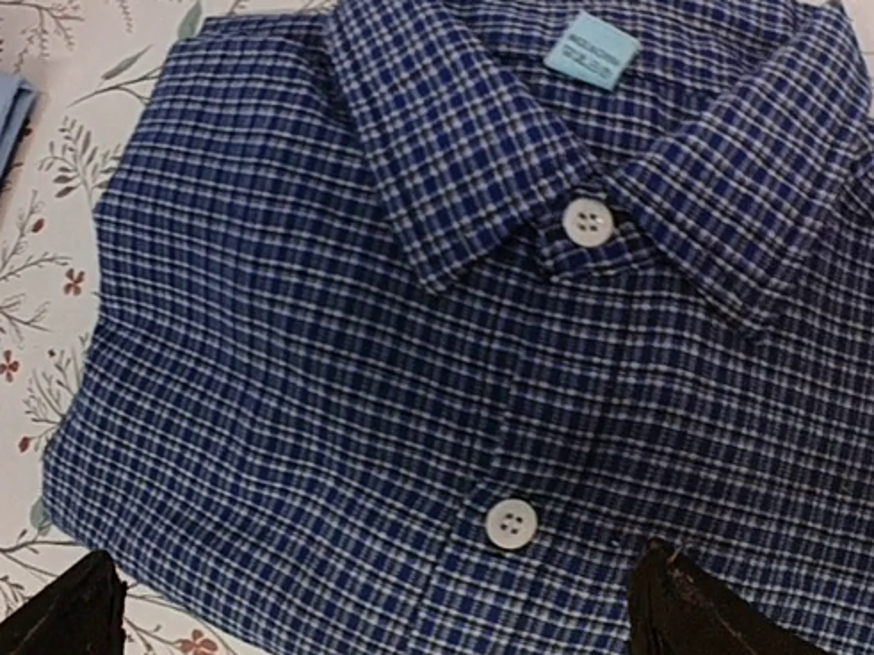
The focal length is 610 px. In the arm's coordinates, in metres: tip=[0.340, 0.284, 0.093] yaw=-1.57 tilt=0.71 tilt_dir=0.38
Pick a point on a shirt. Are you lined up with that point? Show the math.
Shirt: at (394, 413)
Going straight down, the gripper lands at: (439, 525)
Error right in the image ≈ -0.012 m
Error up in the image ≈ 0.029 m
Image right, in the arm's axes = (cos(yaw), sin(yaw)) = (cos(-1.57), sin(-1.57)) = (0.001, -1.000)
Image up, in the arm's axes = (-sin(yaw), cos(yaw)) = (1.000, 0.001)
Move = error right × image right + error up × image up = -0.012 × (0.001, -1.000) + 0.029 × (1.000, 0.001) = (0.029, 0.012) m
Goal = tip + move = (0.340, 0.284) + (0.029, 0.012) = (0.369, 0.296) m
Length of the move = √(0.029² + 0.012²) = 0.031 m
Lined up (within 0.02 m)? 0.031 ≥ 0.02, so no
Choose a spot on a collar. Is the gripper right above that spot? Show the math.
Collar: at (734, 191)
Going straight down, the gripper lands at: (439, 525)
Error right in the image ≈ 0.078 m
Error up in the image ≈ 0.077 m
Image right, in the arm's axes = (cos(yaw), sin(yaw)) = (cos(-1.57), sin(-1.57)) = (0.001, -1.000)
Image up, in the arm's axes = (-sin(yaw), cos(yaw)) = (1.000, 0.001)
Move = error right × image right + error up × image up = 0.078 × (0.001, -1.000) + 0.077 × (1.000, 0.001) = (0.077, -0.078) m
Goal = tip + move = (0.340, 0.284) + (0.077, -0.078) = (0.417, 0.206) m
Length of the move = √(0.077² + (-0.078)²) = 0.110 m
Lined up (within 0.02 m)? 0.110 ≥ 0.02, so no
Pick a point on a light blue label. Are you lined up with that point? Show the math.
Light blue label: at (591, 52)
Going straight down, the gripper lands at: (439, 525)
Error right in the image ≈ 0.048 m
Error up in the image ≈ 0.119 m
Image right, in the arm's axes = (cos(yaw), sin(yaw)) = (cos(-1.57), sin(-1.57)) = (0.001, -1.000)
Image up, in the arm's axes = (-sin(yaw), cos(yaw)) = (1.000, 0.001)
Move = error right × image right + error up × image up = 0.048 × (0.001, -1.000) + 0.119 × (1.000, 0.001) = (0.119, -0.048) m
Goal = tip + move = (0.340, 0.284) + (0.119, -0.048) = (0.459, 0.236) m
Length of the move = √(0.119² + (-0.048)²) = 0.128 m
Lined up (within 0.02 m)? 0.128 ≥ 0.02, so no
